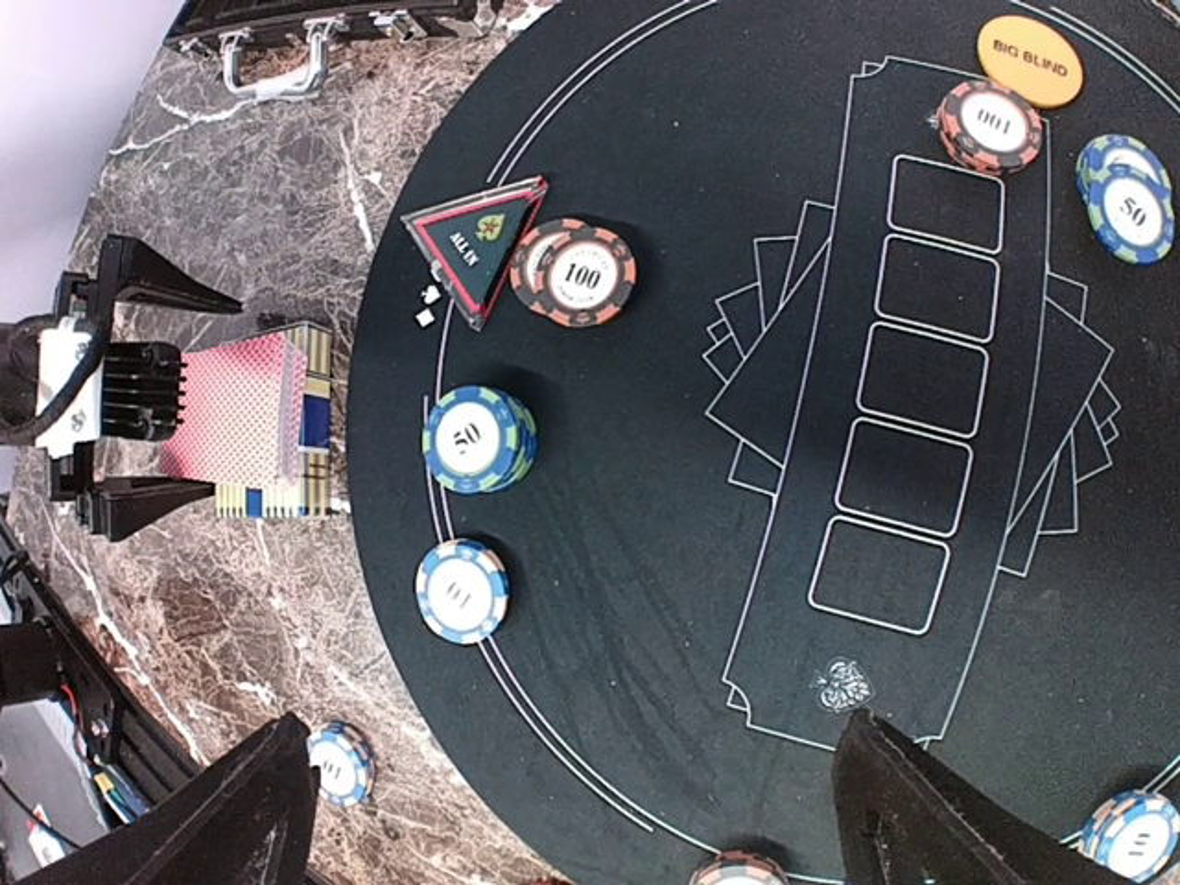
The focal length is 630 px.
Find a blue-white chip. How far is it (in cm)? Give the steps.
Pixel: (461, 572)
Edge pixels: (462, 541), (462, 644)
Apparent size = 644 - 541 = 103 px
Actual size ~ 4.1 cm
Distance = focal length * actual size / apparent size = 630 * 4.1 / 103 = 25.1 cm
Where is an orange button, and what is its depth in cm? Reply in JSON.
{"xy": [1026, 56], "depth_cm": 18.4}
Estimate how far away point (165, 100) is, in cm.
38.3
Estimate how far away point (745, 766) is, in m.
0.208
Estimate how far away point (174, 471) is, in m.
0.275
